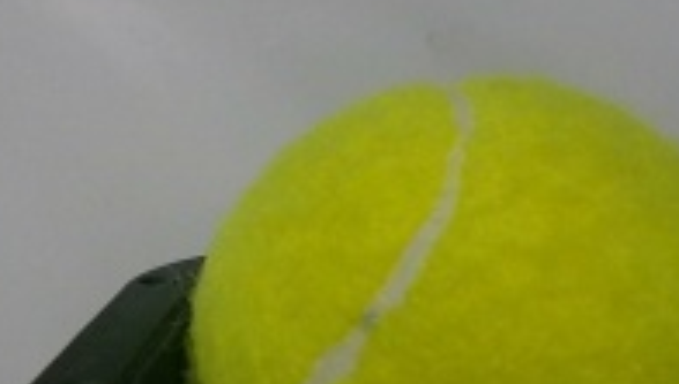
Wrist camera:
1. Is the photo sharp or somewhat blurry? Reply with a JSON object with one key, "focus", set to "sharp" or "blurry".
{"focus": "blurry"}
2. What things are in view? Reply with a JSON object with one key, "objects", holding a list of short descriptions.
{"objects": ["yellow-green tennis ball", "dark angular object", "plain grey surface"]}
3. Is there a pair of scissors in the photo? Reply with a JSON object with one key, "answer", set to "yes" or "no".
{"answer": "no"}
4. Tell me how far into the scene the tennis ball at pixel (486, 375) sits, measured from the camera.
approximately 61 mm
